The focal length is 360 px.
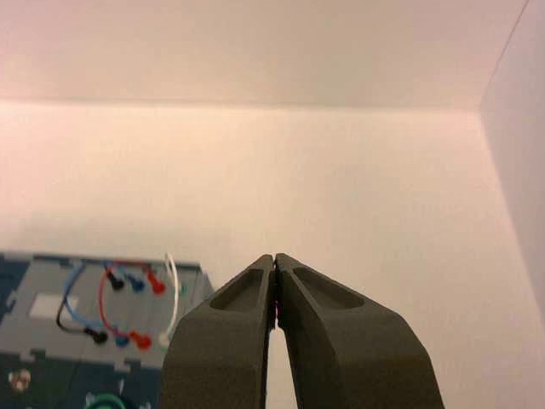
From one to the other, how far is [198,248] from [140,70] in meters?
0.354

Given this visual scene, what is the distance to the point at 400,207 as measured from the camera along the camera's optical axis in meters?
0.531

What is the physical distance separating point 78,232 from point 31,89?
1.202ft

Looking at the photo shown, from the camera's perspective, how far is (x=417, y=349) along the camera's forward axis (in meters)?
0.073

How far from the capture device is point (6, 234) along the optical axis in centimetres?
53.1

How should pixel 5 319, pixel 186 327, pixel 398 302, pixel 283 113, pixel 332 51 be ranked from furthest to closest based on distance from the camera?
1. pixel 283 113
2. pixel 332 51
3. pixel 398 302
4. pixel 5 319
5. pixel 186 327

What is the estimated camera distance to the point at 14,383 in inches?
12.98

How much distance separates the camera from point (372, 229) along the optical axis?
20.15 inches

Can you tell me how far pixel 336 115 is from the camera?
64.8 cm

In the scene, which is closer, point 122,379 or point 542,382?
point 122,379

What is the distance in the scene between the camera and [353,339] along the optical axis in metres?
0.074

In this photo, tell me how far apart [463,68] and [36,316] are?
679 mm

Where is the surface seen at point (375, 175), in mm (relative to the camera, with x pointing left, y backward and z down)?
(-159, -566, -44)

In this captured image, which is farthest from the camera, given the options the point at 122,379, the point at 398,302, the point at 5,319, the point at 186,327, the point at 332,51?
the point at 332,51

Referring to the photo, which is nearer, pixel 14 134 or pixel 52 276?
pixel 52 276

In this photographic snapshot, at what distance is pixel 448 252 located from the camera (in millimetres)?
487

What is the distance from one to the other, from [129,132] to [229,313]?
2.087ft

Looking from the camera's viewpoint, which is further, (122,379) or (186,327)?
(122,379)

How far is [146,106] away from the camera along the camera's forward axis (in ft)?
2.252

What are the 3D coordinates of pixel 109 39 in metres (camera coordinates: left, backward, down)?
(0.274, -0.591, -0.278)

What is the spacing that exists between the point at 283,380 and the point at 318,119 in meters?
0.427

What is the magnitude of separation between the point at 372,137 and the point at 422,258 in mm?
227

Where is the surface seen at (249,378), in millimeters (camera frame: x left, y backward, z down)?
(4, -68, 33)
